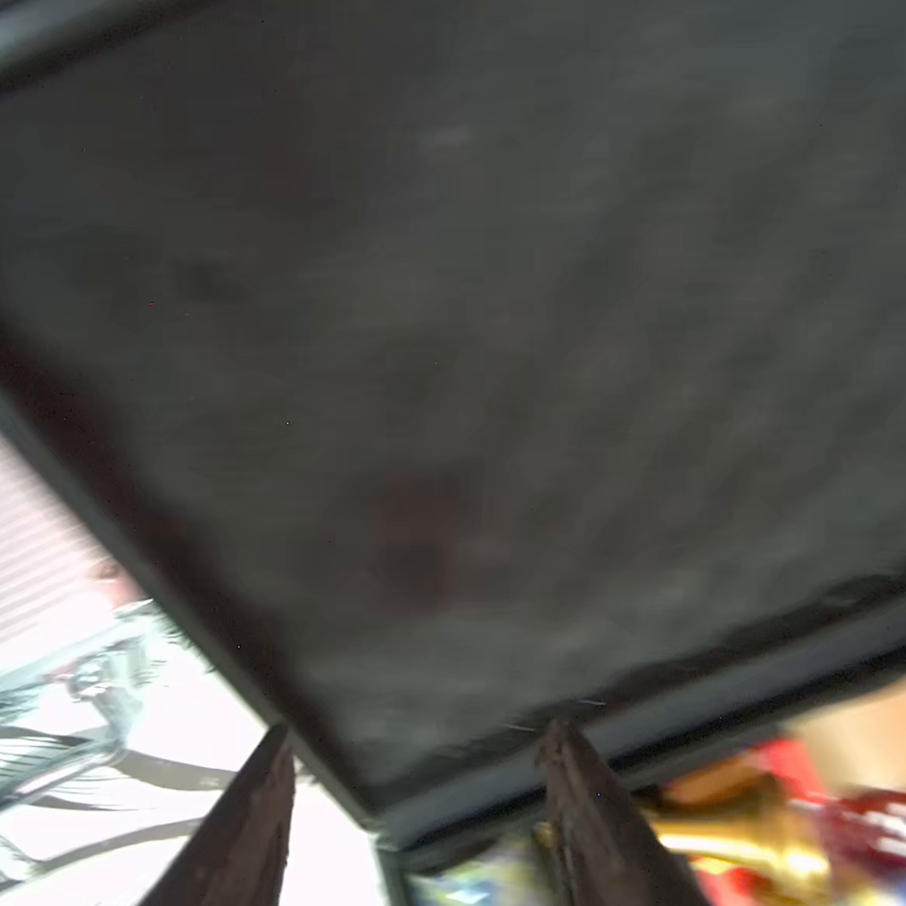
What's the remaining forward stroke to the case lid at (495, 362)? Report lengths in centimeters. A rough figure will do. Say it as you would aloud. Four centimetres
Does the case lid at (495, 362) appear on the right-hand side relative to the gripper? Yes
